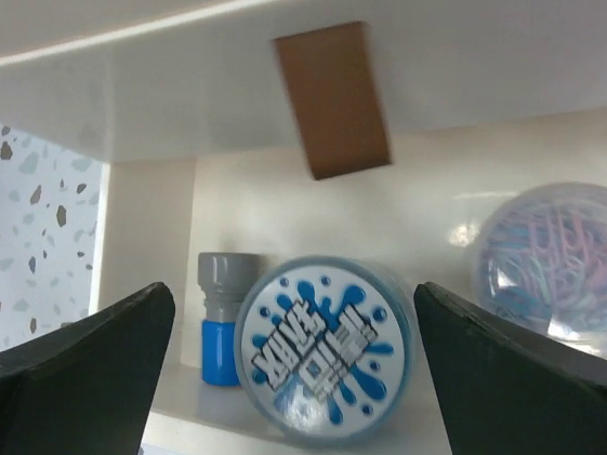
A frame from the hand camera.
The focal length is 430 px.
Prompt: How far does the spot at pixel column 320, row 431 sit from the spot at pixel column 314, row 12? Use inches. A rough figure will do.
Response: 5 in

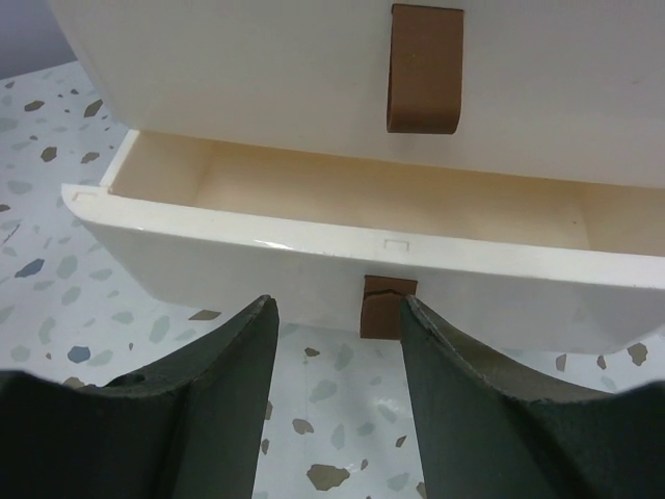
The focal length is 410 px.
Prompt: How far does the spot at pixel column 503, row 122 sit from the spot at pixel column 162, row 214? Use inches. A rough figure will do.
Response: 5 in

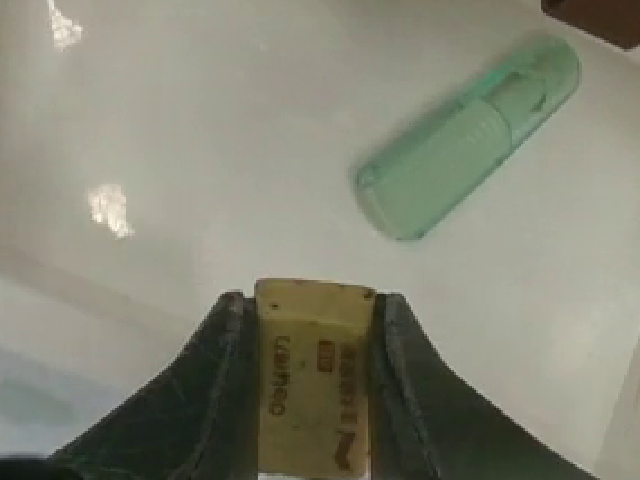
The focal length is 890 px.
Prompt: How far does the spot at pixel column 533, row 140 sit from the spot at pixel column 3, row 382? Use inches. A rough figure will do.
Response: 7 in

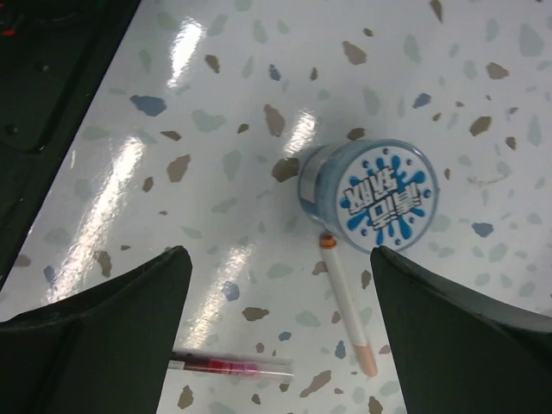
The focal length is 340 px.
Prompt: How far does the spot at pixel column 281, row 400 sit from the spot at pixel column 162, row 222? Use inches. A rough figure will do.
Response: 7 in

